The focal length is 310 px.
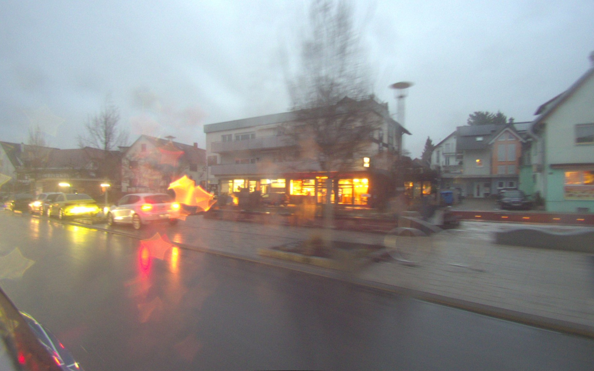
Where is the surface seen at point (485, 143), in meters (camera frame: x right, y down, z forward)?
(24.93, -5.14, 39.91)

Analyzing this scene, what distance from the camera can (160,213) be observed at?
40.9 feet

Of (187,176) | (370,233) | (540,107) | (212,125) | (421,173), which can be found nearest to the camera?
(370,233)

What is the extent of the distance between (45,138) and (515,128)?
49.7m

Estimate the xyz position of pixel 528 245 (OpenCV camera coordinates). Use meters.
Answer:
(5.79, 1.47, 7.57)

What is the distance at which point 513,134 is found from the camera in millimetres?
38461

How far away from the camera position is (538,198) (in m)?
25.8

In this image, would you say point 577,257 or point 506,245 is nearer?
point 577,257

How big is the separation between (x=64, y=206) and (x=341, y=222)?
15.6 meters

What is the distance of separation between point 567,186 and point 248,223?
22302 mm

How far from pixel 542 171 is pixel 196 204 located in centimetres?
2573

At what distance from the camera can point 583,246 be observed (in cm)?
695

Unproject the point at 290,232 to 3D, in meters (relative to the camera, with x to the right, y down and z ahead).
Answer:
(-0.08, 1.60, 10.56)

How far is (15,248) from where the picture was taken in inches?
330

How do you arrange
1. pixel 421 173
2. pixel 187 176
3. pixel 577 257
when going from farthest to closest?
pixel 187 176
pixel 421 173
pixel 577 257

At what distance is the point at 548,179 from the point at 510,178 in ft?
62.8

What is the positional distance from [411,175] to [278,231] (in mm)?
6737

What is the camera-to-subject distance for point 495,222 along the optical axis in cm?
1484

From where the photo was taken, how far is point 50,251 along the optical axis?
7.94 metres

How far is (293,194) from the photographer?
3485 cm

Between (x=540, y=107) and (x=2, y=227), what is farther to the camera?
(x=540, y=107)

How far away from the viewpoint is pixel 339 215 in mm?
11490

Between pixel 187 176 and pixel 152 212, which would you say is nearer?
pixel 152 212
